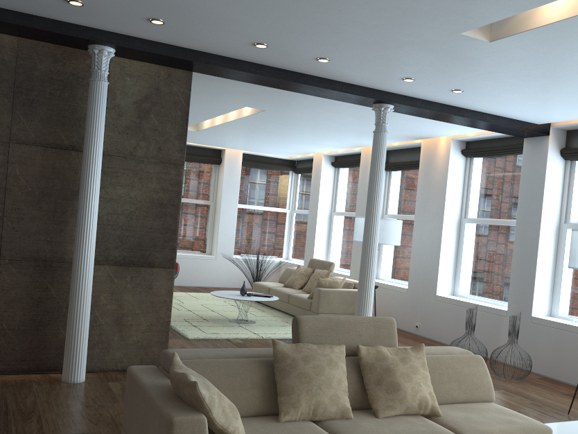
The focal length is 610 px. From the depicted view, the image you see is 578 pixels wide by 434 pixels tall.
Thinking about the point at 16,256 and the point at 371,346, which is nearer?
the point at 371,346

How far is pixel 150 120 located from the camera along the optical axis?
5795 millimetres

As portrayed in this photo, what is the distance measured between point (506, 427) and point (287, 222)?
10692 mm

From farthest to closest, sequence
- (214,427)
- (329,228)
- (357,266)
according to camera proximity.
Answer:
(329,228) → (357,266) → (214,427)

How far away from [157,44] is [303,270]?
6.22 meters

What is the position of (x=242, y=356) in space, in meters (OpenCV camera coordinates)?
(-0.29, 0.86, 3.79)

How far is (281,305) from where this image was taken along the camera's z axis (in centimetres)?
1038

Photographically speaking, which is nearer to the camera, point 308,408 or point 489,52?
point 308,408

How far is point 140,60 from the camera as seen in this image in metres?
5.68

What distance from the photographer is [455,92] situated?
617cm

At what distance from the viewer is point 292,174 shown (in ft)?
47.3

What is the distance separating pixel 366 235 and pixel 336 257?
19.2 feet

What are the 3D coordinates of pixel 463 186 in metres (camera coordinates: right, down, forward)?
(2.62, -0.45, 9.25)

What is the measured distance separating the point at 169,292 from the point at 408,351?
2.67m

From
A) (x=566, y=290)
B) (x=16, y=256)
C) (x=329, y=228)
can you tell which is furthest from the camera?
(x=329, y=228)

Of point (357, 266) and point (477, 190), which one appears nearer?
point (477, 190)

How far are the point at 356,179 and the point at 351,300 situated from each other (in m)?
3.28

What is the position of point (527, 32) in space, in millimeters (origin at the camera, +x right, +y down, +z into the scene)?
(1645, -1271, 4275)

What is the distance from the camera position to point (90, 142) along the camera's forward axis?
529 cm

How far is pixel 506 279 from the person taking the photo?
833cm

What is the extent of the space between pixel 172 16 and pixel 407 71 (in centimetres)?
215

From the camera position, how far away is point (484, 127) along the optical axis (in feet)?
24.2

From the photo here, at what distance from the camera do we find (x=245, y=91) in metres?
7.08
